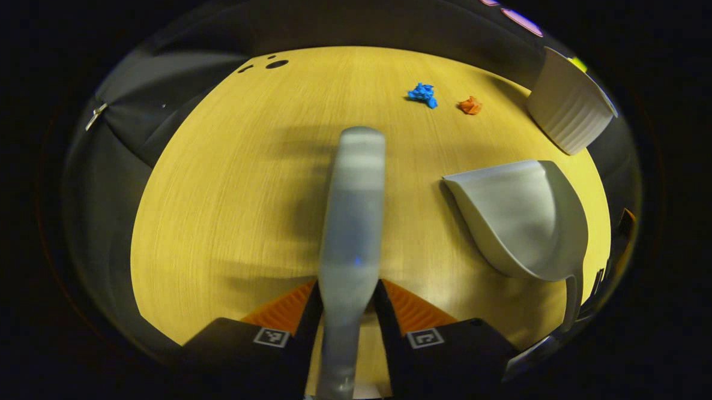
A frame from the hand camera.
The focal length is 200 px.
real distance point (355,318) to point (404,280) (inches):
2.7
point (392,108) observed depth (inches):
9.1
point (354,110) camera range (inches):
9.0
